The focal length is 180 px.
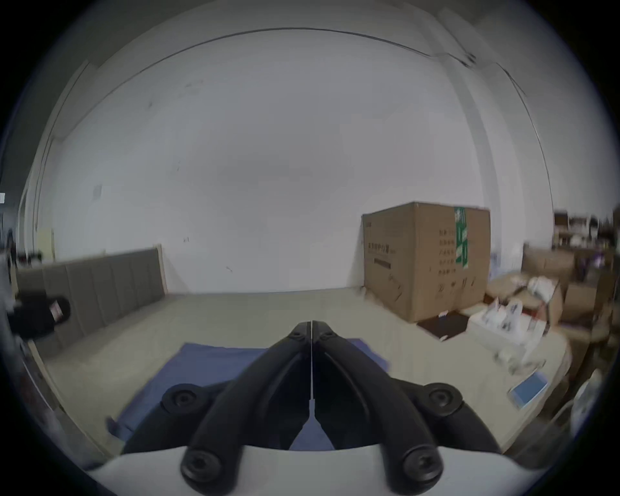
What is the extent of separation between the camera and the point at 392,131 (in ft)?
3.84

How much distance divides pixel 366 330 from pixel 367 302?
11.78 inches

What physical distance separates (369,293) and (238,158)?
1252 millimetres

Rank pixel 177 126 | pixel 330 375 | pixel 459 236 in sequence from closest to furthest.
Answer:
1. pixel 330 375
2. pixel 459 236
3. pixel 177 126

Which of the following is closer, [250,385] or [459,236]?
[250,385]

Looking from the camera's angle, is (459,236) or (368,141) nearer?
(459,236)

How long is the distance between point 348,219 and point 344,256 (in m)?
0.26

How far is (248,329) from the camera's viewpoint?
68.2 cm

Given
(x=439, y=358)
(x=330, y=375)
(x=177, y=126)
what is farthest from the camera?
(x=177, y=126)

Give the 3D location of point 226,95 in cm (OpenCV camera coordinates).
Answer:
(-68.5, -126.1, 106.0)

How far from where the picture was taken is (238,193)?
114.3 cm

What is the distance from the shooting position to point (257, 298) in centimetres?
106.1

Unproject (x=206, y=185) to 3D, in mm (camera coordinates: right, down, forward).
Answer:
(-730, -447, 1119)

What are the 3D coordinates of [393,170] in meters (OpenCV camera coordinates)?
(0.628, -0.581, 1.202)

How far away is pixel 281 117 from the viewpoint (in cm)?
111.4

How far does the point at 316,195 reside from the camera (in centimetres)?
118.2

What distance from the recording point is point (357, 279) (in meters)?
1.25

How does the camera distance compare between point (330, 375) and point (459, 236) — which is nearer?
point (330, 375)

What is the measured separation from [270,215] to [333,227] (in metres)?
0.42

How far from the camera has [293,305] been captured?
3.087 feet

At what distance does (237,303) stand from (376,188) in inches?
46.60

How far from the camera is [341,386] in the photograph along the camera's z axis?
64 mm

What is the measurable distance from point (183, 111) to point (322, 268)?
5.829ft
